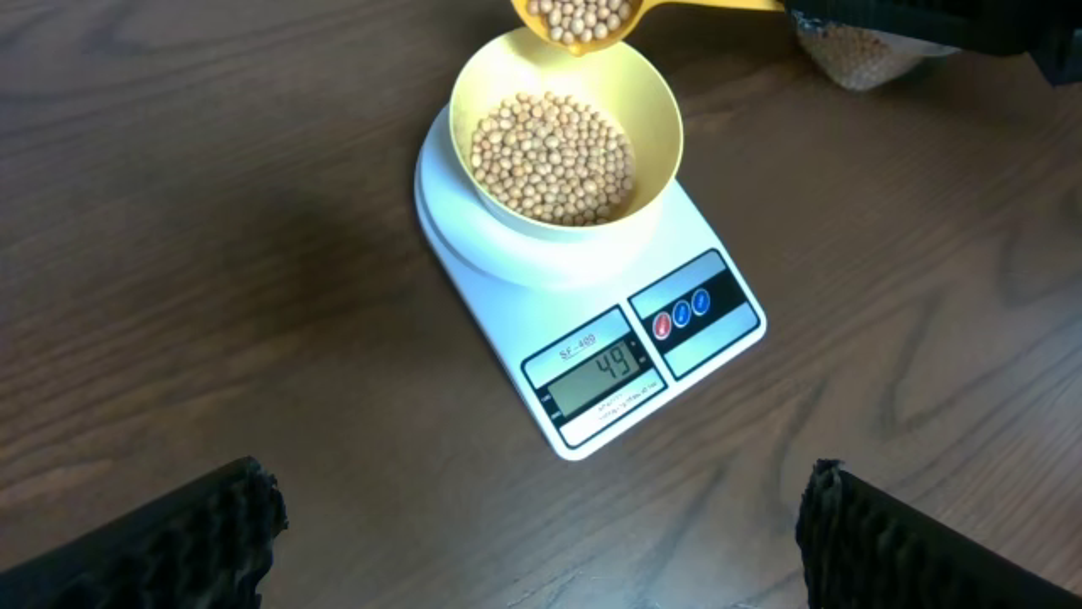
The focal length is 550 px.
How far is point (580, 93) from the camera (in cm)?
32.2
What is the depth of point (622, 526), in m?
0.30
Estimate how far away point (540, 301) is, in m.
0.31
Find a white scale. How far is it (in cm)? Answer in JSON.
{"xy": [611, 335], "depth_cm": 31.1}
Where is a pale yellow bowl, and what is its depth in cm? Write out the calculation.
Location: (611, 78)
Endpoints: (449, 119), (680, 155)
Apparent size = √((680 − 449)² + (155 − 119)²) = 234 px
Real size ≈ 11.8 cm
Distance from the camera = focal length × real size ÷ apparent size = 550 × 11.8 ÷ 234 = 27.7 cm
